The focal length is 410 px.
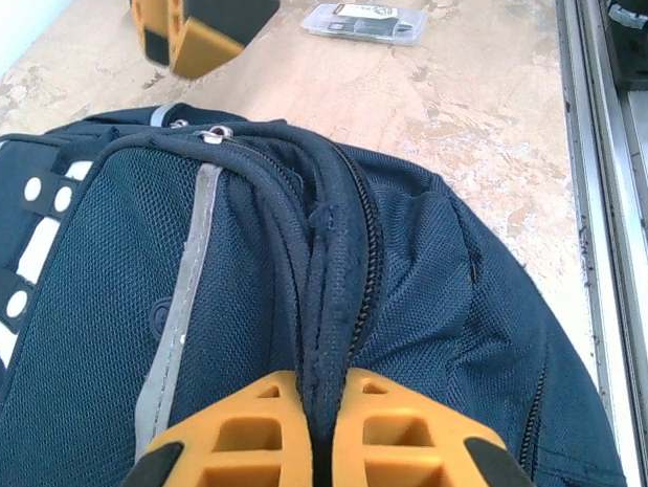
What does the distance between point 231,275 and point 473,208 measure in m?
0.233

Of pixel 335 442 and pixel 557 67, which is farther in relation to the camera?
pixel 557 67

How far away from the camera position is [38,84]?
0.528 m

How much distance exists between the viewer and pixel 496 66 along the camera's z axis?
382 millimetres

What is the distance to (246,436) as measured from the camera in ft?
0.239

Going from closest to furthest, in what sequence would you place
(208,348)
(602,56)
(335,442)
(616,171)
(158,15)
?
1. (335,442)
2. (208,348)
3. (158,15)
4. (616,171)
5. (602,56)

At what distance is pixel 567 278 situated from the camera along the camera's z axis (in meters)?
0.263

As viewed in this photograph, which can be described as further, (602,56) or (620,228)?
(602,56)

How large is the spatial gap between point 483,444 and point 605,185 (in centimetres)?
31.4

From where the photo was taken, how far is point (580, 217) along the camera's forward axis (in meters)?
0.291

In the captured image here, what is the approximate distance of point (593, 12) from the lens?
0.391m

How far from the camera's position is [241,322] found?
119 millimetres

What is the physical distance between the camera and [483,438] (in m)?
0.063

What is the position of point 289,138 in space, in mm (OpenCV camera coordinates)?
(-10, -31, 119)

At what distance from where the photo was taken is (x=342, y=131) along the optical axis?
37.2cm

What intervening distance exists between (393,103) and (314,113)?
0.246ft

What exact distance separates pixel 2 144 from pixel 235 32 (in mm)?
191

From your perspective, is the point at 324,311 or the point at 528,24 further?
the point at 528,24

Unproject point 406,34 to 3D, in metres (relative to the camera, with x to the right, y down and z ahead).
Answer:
(0.086, -0.218, 0.422)

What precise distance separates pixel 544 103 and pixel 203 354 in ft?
1.159

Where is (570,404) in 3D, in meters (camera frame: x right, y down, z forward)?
(0.087, 0.057, 0.145)

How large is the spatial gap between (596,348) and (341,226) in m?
0.227

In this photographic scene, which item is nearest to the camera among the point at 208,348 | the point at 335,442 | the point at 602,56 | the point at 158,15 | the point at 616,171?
the point at 335,442
